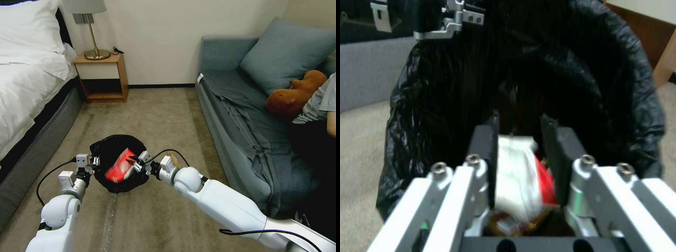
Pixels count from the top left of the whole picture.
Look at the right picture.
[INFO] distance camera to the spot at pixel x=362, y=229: 39cm.
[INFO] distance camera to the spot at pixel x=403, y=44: 63cm.
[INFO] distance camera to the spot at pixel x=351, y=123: 59cm.
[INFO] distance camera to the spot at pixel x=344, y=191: 44cm.
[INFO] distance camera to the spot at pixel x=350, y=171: 48cm.
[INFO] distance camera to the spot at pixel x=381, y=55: 61cm.
